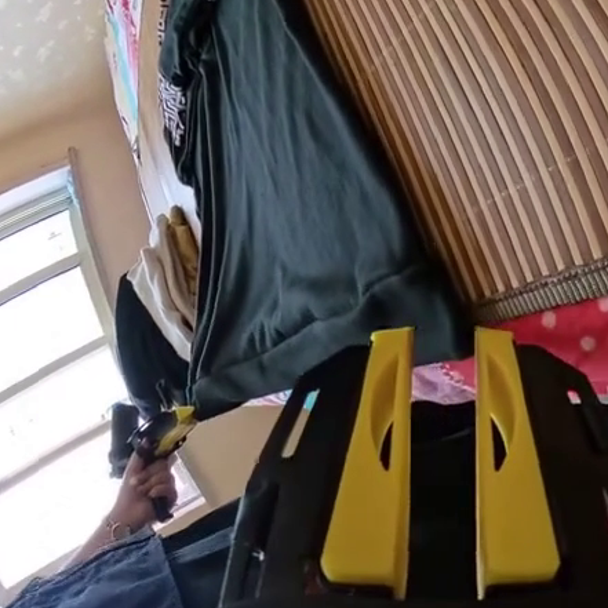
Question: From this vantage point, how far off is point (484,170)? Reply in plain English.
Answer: Looking through the camera, point (484,170) is about 15.0 cm away.

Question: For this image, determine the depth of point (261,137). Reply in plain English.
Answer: The distance between the camera and point (261,137) comes out to 33.7 cm.

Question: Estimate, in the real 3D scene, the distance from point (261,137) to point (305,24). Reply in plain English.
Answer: The distance separating point (261,137) and point (305,24) is roughly 12.3 cm.

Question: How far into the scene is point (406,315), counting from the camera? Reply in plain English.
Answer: The distance between the lens and point (406,315) is 19.9 cm.

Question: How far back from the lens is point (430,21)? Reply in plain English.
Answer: The camera depth at point (430,21) is 15.1 cm.

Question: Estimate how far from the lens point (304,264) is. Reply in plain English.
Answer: Relative to the camera, point (304,264) sits at a depth of 31.7 cm.

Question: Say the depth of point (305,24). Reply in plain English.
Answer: The camera sees point (305,24) at a depth of 22.4 cm.

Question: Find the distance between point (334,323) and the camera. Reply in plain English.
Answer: The range from the camera to point (334,323) is 27.5 cm.

